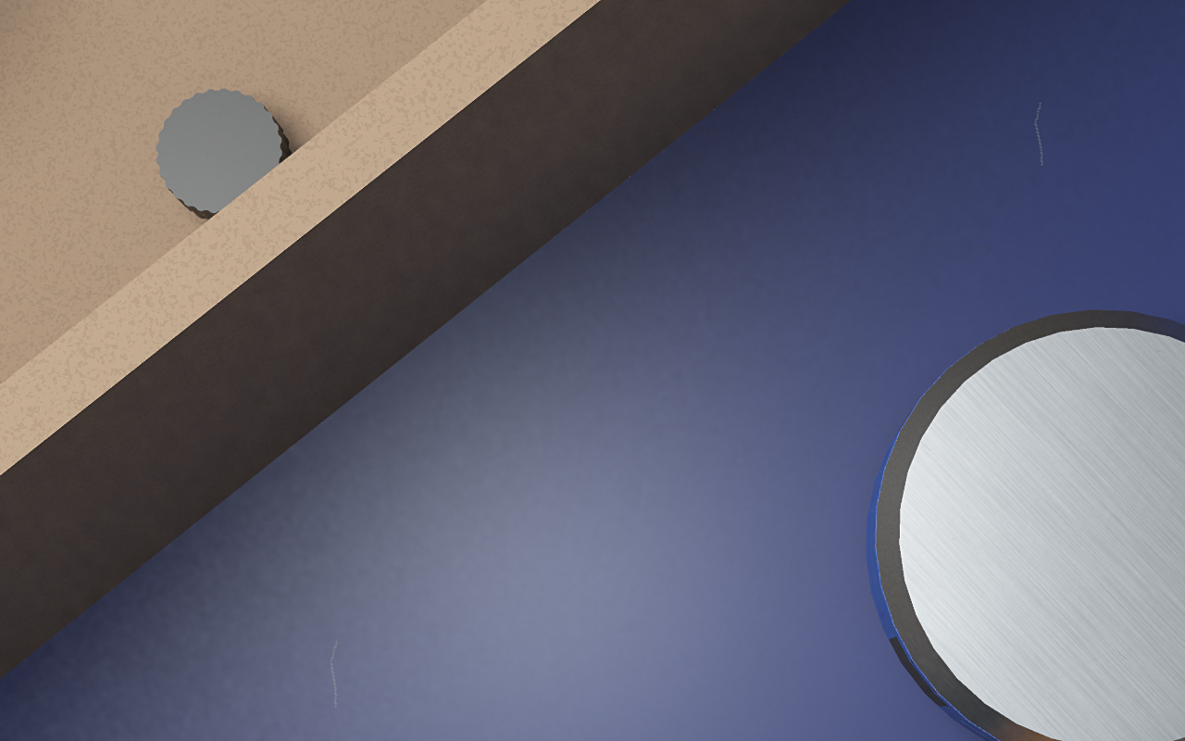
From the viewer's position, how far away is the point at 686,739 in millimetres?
450

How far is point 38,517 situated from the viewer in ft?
1.237

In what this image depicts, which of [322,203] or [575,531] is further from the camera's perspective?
[575,531]

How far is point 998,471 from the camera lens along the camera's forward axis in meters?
0.420

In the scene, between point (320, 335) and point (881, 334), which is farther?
point (881, 334)

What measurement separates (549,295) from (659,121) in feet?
0.146

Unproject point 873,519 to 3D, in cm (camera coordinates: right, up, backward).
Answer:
(5.3, -2.8, -43.1)

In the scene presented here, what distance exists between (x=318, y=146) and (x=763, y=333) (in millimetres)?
139

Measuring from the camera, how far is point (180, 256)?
0.346m

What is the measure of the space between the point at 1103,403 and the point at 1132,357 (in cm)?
1.0

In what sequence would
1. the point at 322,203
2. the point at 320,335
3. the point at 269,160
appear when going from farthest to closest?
1. the point at 269,160
2. the point at 320,335
3. the point at 322,203

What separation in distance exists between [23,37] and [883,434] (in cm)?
19.5

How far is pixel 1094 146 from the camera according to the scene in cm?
46.3

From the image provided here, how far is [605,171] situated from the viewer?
449 mm

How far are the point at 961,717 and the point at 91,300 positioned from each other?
193 mm

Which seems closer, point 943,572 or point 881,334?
point 943,572

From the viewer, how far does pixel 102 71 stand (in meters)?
0.473

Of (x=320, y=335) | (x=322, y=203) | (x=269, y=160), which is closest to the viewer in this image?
(x=322, y=203)

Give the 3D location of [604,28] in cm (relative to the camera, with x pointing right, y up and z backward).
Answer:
(0.2, 5.4, -36.3)

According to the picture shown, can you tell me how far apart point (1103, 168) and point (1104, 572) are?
9.1 cm

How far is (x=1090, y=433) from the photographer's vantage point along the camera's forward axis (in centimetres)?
42.0

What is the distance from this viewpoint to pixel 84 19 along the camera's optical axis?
475 mm

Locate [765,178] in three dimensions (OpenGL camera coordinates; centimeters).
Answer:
(3.5, 3.9, -46.6)
